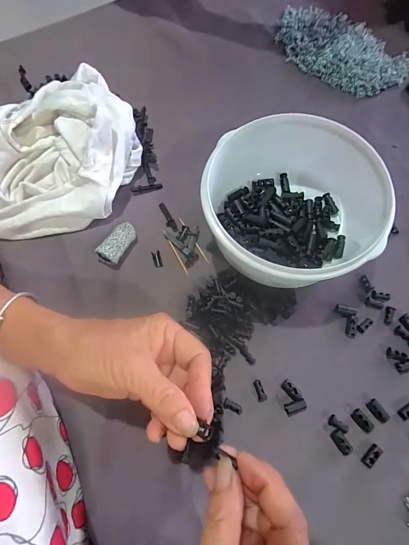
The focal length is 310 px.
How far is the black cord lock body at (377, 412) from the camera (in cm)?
27.0
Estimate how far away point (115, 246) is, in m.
0.315
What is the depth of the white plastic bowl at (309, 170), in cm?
29.6
